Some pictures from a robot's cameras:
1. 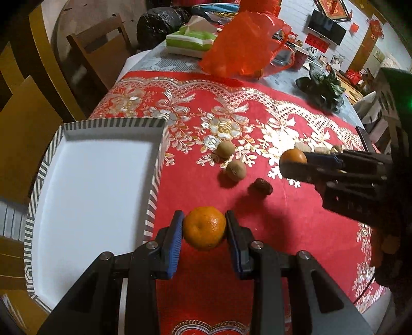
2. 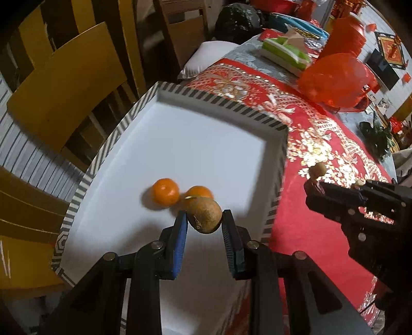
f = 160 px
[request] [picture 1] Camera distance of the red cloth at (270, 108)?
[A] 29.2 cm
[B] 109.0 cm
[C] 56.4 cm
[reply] [A] 29.2 cm
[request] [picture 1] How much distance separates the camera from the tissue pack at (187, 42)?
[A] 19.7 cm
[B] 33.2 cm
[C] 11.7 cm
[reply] [B] 33.2 cm
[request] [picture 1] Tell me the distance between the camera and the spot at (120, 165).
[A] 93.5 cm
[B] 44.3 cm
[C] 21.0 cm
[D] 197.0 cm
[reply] [C] 21.0 cm
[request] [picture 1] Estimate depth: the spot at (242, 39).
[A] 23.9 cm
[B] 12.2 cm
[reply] [A] 23.9 cm
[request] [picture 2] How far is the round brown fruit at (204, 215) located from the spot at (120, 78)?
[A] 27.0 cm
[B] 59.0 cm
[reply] [B] 59.0 cm
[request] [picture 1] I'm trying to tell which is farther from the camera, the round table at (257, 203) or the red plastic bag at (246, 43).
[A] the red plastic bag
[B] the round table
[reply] [A] the red plastic bag
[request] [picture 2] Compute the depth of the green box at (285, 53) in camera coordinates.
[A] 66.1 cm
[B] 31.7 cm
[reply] [B] 31.7 cm
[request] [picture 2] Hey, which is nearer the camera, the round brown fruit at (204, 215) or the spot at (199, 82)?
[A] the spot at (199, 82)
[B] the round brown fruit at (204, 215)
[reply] [B] the round brown fruit at (204, 215)
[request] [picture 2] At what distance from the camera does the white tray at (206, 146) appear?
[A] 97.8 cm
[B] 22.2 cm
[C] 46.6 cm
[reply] [B] 22.2 cm
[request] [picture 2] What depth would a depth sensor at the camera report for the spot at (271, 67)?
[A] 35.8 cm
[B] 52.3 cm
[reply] [A] 35.8 cm
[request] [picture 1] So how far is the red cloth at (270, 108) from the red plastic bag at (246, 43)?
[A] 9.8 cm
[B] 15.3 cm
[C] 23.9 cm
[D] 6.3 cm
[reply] [B] 15.3 cm
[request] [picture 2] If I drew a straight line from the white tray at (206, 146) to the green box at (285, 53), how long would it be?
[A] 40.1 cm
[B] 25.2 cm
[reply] [A] 40.1 cm
